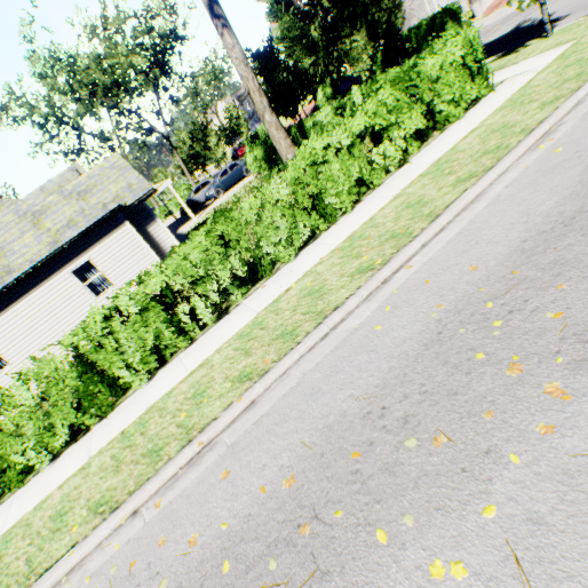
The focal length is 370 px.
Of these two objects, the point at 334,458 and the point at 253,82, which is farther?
the point at 253,82

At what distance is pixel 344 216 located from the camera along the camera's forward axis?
354 inches

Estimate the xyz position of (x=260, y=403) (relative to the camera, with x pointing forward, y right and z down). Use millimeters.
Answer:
(5089, -478, 1543)

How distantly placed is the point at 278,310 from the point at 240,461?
120 inches

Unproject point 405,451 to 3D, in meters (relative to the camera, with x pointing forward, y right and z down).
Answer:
(3.30, 1.01, 1.43)

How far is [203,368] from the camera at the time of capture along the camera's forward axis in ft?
21.9

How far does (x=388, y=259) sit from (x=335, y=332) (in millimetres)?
1609

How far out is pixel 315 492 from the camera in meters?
3.46

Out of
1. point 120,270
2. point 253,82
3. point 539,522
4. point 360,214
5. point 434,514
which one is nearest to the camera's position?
point 539,522

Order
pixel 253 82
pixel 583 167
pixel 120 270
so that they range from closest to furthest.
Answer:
pixel 583 167, pixel 253 82, pixel 120 270

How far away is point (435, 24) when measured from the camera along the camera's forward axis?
88.3 feet

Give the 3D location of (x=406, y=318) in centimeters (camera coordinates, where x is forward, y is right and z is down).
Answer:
(481, 147, 33)

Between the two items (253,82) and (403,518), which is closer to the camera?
(403,518)

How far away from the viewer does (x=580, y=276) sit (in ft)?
12.6

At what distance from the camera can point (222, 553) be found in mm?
3475

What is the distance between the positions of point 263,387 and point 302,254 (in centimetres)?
406

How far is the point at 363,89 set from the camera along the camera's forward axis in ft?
44.7

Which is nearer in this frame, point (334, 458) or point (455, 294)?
point (334, 458)

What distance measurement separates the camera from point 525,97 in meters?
8.55

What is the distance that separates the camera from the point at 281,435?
171 inches

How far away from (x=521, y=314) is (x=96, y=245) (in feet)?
50.7

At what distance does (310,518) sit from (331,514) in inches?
8.4

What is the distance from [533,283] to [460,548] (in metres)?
2.88
